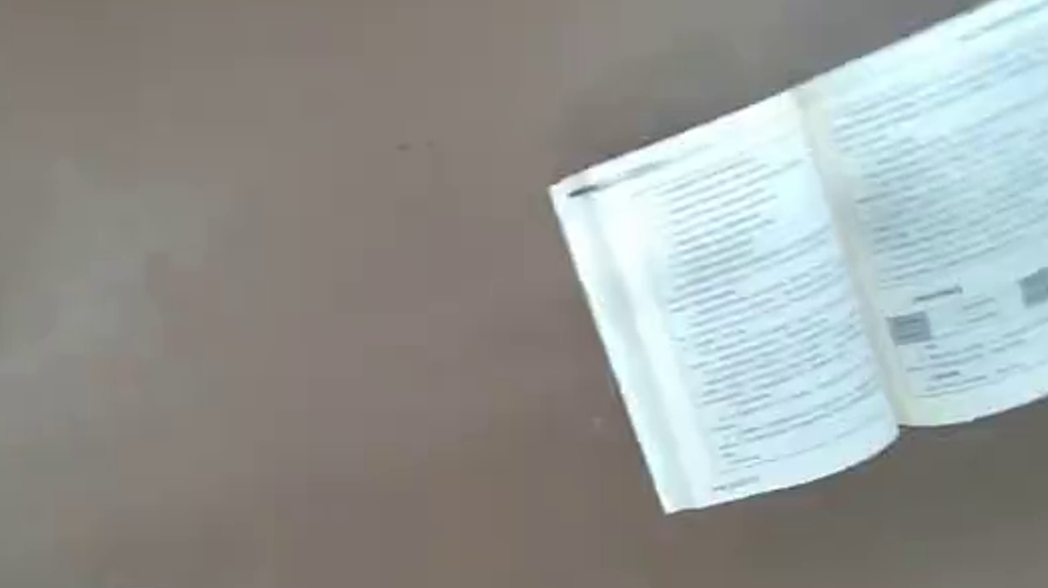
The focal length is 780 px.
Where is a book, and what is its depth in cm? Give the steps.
Location: (826, 269)
Opposite edges: (805, 84), (929, 423)
Span in the image = √((929 - 805)² + (423 - 84)²) = 361 px
Physical span ≈ 23.8 cm
Depth = focal length · physical span / span in the image = 780 · 23.8 / 361 = 51.4 cm
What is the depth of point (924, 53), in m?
0.457
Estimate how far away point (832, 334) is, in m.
0.494
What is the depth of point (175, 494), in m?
0.523
